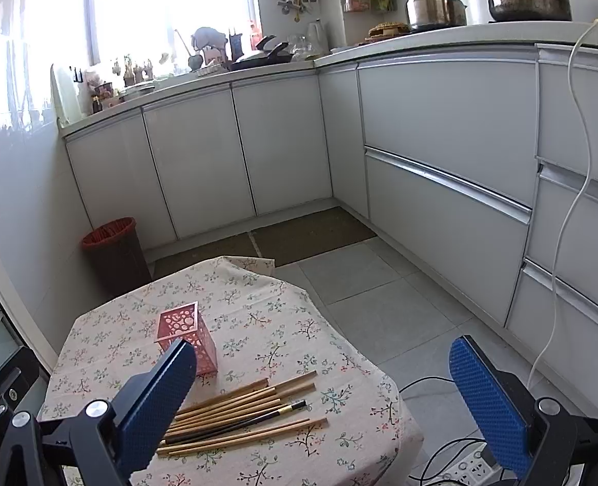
- the spot at (571, 286) depth: 0.43 m
- distance from camera to the spot at (462, 367): 0.10 m
- camera-to-spot at (233, 28) distance: 1.60 m
- camera-to-spot at (238, 188) distance: 1.43 m
- the spot at (53, 223) range from camera: 0.89 m
- the spot at (249, 147) camera range: 1.36 m
